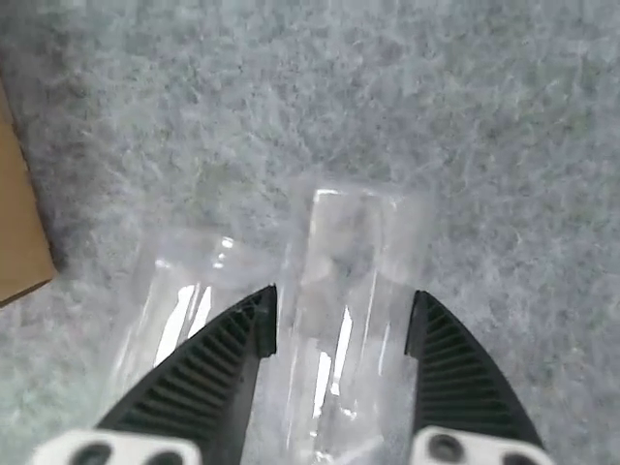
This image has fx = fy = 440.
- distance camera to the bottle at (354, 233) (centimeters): 15
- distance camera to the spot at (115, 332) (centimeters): 16
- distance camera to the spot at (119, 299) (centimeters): 16
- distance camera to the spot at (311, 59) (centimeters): 14
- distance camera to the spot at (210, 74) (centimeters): 14
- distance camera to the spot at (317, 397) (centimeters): 16
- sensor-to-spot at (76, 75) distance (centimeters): 15
